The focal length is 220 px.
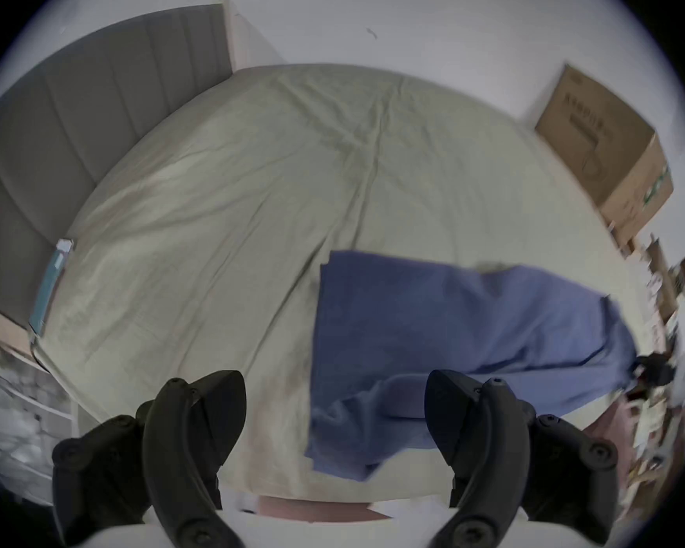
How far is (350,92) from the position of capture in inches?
16.44

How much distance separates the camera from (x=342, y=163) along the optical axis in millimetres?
266

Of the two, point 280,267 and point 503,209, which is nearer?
point 280,267

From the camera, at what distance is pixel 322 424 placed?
13.3cm

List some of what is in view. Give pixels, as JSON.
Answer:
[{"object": "shirt", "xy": [446, 333]}]

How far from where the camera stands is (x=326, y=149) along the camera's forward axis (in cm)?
27.9

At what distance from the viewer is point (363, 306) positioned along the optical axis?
174 millimetres

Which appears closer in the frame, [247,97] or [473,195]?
[473,195]

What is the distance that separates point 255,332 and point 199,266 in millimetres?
88

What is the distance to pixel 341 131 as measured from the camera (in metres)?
0.308

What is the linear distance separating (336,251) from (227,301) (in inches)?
4.10

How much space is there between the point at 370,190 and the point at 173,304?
23.7 cm

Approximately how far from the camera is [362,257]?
0.637ft

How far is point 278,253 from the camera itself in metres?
0.196

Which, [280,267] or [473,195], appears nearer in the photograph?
[280,267]

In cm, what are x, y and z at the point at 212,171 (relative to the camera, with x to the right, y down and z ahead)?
(-17.4, -14.0, 24.7)

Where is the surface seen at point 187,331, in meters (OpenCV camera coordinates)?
(-0.129, 0.048, 0.153)

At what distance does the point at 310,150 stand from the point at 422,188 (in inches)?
6.23
